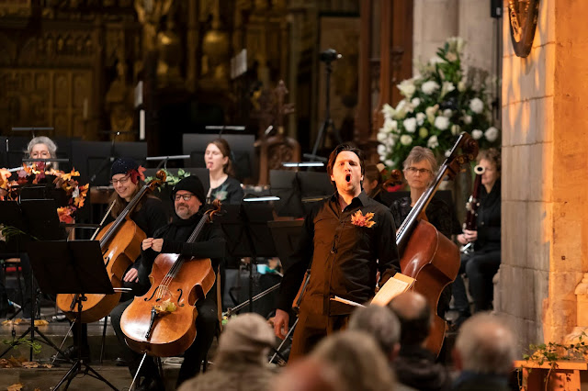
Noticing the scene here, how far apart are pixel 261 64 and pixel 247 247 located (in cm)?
1635

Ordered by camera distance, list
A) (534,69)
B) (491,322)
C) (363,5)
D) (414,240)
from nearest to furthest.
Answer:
(491,322)
(414,240)
(534,69)
(363,5)

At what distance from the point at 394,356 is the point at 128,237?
599cm

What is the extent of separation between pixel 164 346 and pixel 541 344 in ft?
7.87

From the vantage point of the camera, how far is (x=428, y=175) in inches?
442

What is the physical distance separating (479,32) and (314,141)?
34.1ft

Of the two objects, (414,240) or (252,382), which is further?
(414,240)

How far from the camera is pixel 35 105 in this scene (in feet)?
92.2

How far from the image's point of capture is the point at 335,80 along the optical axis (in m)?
28.3

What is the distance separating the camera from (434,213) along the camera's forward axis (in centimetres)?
1117

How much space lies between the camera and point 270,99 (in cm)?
2339

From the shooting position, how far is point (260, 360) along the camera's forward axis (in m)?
6.15

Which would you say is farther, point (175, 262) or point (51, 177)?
point (51, 177)

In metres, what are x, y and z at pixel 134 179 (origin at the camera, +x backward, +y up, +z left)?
(-12.41, 0.11, 1.08)

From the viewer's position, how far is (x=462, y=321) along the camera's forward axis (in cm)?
1450

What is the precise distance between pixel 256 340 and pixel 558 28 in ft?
19.4

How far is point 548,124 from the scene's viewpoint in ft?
38.2

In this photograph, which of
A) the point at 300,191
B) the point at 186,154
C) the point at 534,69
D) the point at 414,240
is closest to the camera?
the point at 414,240

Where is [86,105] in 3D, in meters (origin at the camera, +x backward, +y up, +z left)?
(-27.99, 1.39, 3.18)

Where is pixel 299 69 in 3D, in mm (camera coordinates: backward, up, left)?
(-29709, 2058, -97)

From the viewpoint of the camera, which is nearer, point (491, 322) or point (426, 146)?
point (491, 322)

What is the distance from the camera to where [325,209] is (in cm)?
915

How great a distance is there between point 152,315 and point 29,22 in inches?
724
